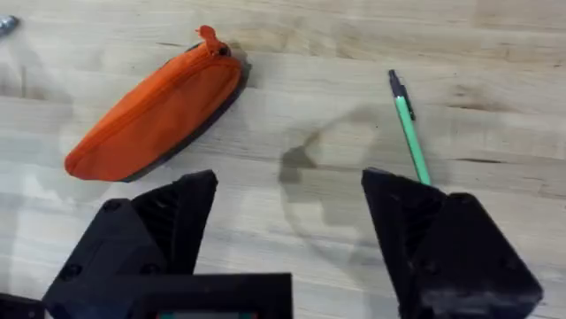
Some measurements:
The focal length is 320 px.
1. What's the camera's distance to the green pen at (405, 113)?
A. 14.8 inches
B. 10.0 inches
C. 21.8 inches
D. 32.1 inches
A
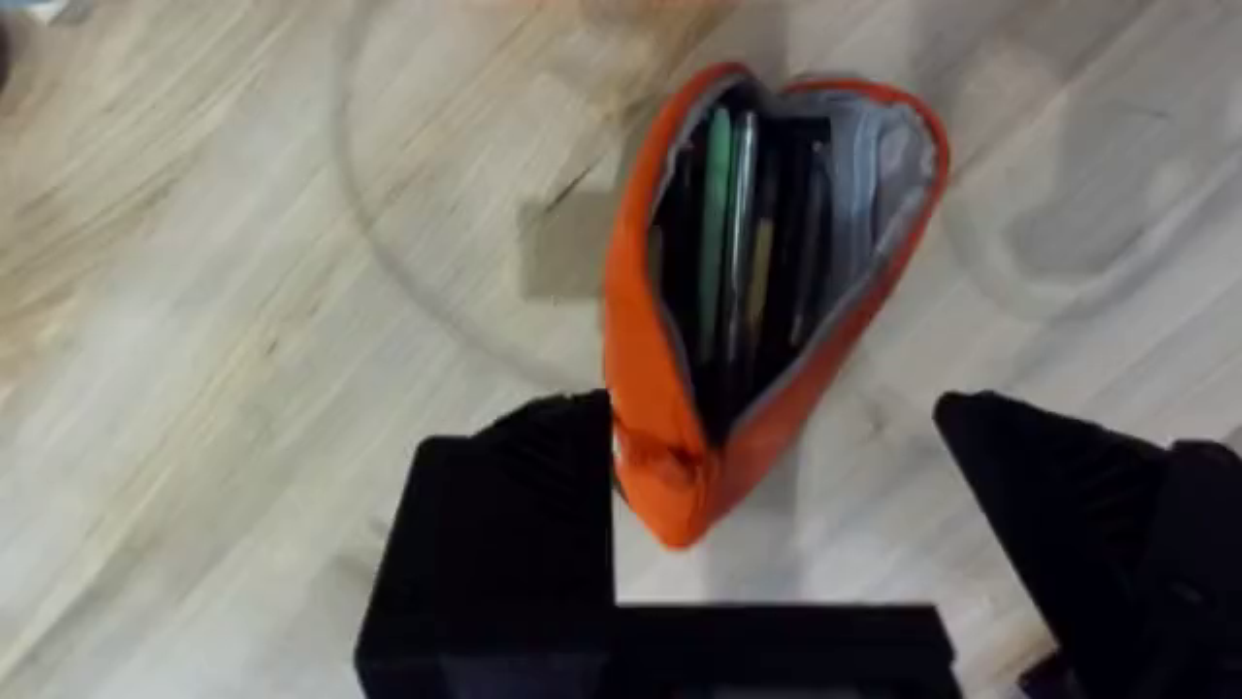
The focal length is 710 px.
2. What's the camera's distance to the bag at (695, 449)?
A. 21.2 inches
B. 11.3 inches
B
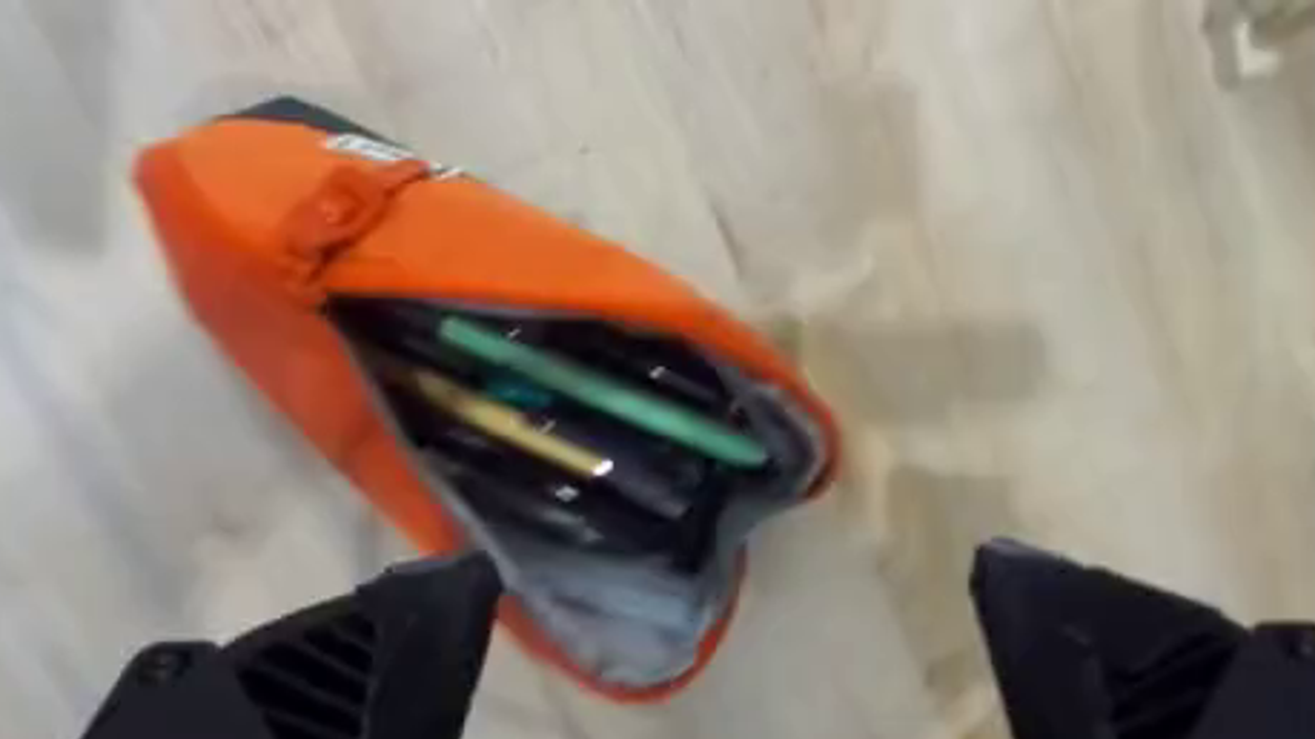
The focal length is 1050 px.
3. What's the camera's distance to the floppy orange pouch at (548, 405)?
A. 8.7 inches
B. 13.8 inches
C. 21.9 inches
B
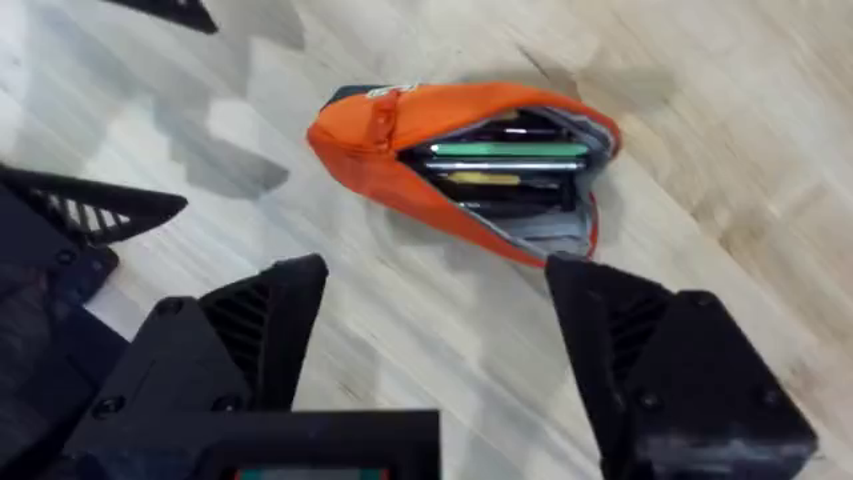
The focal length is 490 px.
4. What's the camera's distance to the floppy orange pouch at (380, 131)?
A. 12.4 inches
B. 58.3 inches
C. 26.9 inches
A
